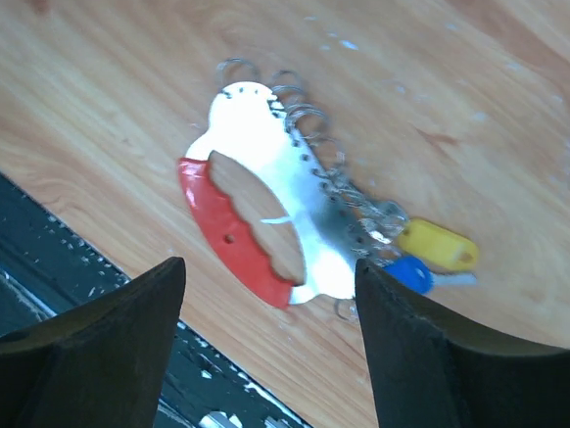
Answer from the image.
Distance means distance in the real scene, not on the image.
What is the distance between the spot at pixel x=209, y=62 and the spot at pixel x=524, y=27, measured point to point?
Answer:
Close to 17.5 cm.
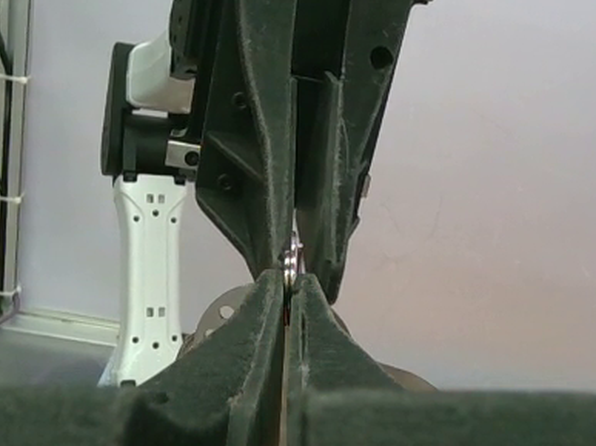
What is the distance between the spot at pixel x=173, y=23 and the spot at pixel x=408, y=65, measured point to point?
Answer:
Close to 45.1 cm.
